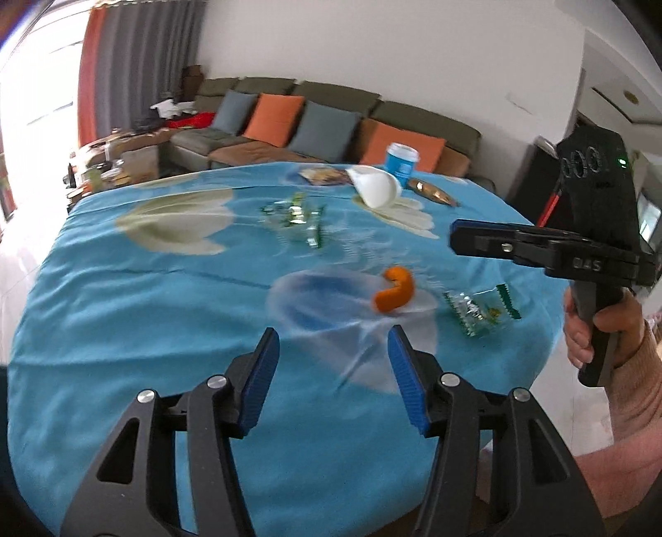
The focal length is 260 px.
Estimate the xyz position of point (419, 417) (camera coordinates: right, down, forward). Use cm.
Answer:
(2.7, 4.7, 6.7)

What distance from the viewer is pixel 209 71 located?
2247mm

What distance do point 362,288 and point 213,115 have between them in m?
2.531

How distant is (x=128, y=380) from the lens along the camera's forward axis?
10.9cm

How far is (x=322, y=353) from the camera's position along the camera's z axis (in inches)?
6.51

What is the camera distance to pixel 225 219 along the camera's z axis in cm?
25.9

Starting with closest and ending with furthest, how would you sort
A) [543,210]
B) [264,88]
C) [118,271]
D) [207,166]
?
[118,271]
[543,210]
[207,166]
[264,88]

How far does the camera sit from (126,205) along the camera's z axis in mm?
246

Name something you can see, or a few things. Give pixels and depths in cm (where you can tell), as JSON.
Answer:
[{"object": "blue cup", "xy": [399, 161], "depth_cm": 41.7}, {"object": "crinkled green-and-clear wrapper", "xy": [482, 310]}, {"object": "tipped white paper cup", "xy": [377, 188], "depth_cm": 34.2}]

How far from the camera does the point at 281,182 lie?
0.364 meters

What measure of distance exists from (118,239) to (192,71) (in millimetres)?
3518

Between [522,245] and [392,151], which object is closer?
[522,245]

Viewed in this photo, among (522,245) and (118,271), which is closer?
(522,245)

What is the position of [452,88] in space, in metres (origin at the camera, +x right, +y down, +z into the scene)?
(0.796, -1.200, 1.253)

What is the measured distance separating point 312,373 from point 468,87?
187.3cm

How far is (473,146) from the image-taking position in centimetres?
126.1

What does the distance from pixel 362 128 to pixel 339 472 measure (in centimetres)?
166.4

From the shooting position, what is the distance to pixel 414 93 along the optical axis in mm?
1399
